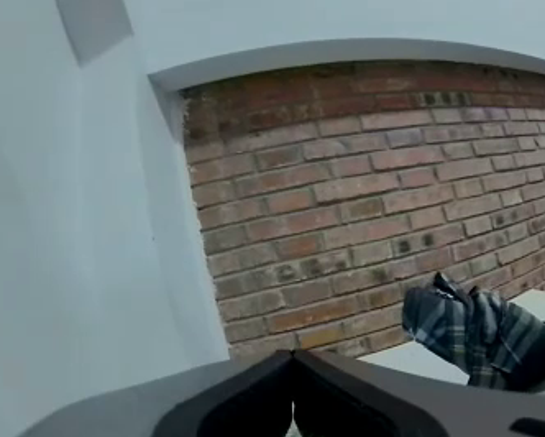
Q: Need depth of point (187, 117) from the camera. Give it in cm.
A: About 64.9 centimetres from the camera.
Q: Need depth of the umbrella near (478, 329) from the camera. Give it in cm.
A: 13.2 centimetres, roughly.
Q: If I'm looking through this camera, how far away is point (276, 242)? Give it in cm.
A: Depth: 61.5 centimetres.
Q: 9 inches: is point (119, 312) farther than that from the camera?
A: Yes
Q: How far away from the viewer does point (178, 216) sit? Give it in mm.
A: Its depth is about 539 millimetres.
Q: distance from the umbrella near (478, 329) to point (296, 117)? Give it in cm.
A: Close to 62.7 centimetres.
